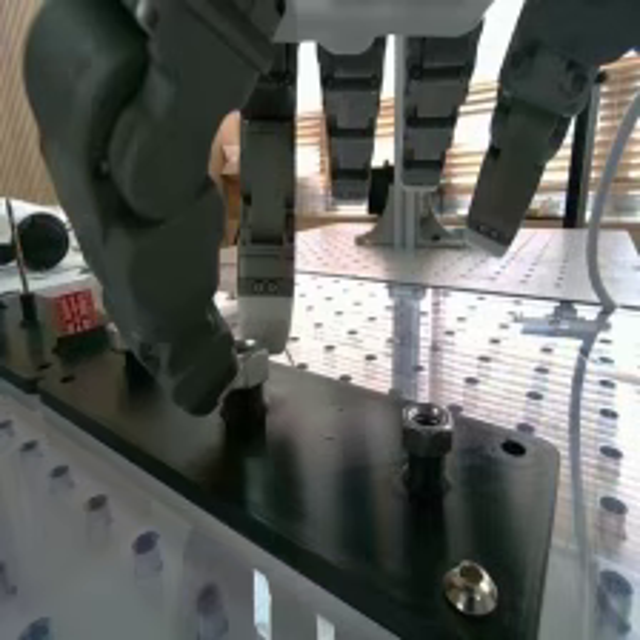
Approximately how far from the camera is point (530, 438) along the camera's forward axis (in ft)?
0.396

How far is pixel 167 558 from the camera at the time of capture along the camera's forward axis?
0.097 meters

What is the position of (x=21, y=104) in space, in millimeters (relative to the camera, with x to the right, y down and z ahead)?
(-1593, -852, 2047)

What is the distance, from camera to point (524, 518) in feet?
0.306

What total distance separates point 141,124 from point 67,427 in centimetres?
12.6

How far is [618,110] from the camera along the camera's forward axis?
1825 millimetres

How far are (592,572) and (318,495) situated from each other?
0.212ft

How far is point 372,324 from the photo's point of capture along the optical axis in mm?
241

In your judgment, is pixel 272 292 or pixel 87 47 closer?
pixel 87 47

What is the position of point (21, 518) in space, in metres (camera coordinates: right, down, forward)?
(-0.086, 0.043, 0.110)

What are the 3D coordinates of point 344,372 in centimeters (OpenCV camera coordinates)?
(0.9, 1.9, 18.3)

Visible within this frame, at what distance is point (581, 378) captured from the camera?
0.166 m

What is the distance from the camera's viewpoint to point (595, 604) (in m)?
0.081

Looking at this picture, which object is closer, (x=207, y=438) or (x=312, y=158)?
(x=207, y=438)

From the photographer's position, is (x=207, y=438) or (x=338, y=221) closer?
(x=207, y=438)

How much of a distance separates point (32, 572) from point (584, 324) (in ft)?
0.857

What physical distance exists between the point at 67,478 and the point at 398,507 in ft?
0.343

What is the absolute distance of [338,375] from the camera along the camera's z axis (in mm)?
180

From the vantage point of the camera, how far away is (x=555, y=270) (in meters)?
0.349

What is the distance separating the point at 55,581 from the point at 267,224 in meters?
0.097

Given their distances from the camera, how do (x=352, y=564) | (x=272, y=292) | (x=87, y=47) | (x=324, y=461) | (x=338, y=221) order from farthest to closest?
(x=338, y=221) > (x=272, y=292) > (x=324, y=461) > (x=352, y=564) > (x=87, y=47)

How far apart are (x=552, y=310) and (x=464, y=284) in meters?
0.079

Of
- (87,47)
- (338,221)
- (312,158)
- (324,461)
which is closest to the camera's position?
(87,47)
